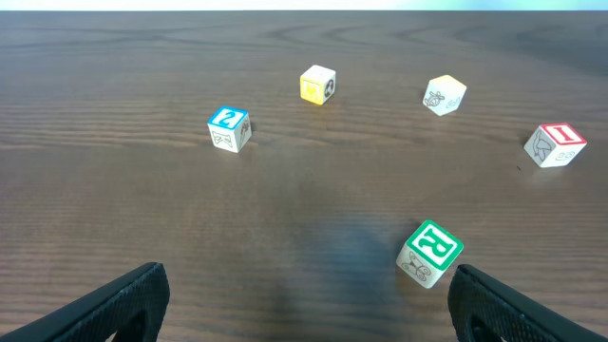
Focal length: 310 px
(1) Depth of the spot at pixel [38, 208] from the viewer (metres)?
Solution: 0.260 m
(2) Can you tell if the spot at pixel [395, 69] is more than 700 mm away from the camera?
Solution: no
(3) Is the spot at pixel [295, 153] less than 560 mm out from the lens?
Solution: yes
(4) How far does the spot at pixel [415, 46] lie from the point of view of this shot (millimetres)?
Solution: 460 mm
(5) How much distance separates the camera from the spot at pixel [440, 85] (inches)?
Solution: 13.2 in
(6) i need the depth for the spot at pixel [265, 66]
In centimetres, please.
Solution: 41.8 cm
